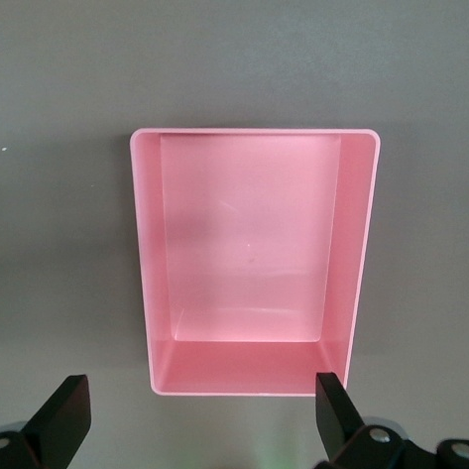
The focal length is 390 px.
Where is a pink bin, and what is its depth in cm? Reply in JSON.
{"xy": [253, 215], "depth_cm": 49.4}
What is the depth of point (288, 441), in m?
0.63
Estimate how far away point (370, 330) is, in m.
0.55
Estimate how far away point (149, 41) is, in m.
0.42
